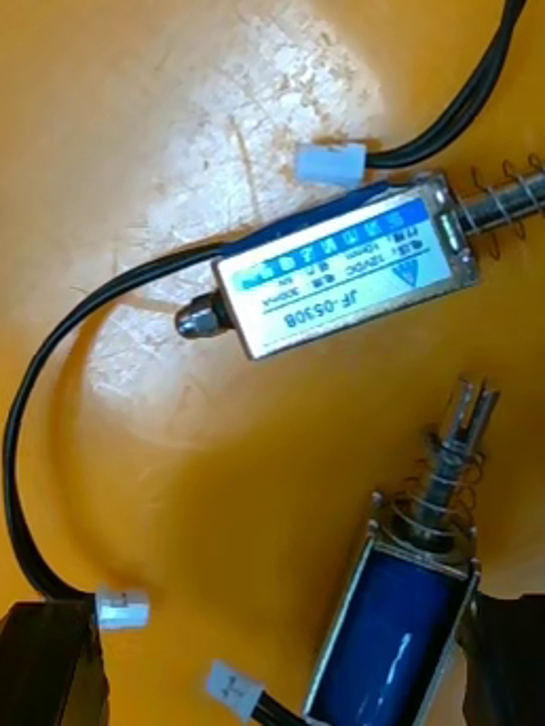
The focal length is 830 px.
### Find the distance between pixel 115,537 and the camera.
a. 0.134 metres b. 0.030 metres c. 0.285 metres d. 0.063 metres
a.

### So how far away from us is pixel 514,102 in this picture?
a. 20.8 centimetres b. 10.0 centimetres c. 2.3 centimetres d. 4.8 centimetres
b.

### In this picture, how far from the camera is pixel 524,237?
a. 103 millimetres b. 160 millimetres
a.

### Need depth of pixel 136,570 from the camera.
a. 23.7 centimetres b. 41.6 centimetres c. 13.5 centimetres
c.

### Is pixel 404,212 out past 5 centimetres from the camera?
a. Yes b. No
a.

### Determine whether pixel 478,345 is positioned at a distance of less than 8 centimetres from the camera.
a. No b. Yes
a.

